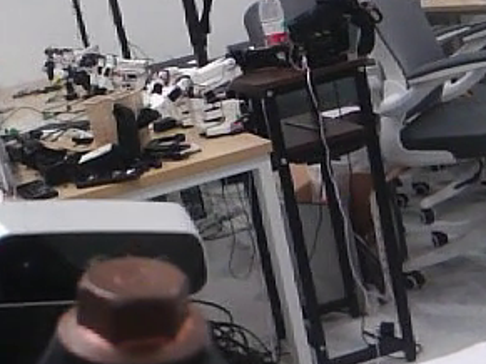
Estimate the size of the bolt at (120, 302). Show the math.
True size ≈ 1.4 cm
Endpoints: (77, 302), (187, 302)
Size in the image = 187 - 77 = 110 px
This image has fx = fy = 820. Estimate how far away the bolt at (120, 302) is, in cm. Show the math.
Distance from the camera = focal length × true size / size in the image = 820 × 1.4 / 110 = 10.4 cm
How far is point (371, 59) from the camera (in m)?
2.115
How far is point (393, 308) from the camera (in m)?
2.472
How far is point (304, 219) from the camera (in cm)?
243.5
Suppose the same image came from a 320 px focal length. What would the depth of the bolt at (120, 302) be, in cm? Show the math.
Distance from the camera = focal length × true size / size in the image = 320 × 1.4 / 110 = 4.1 cm
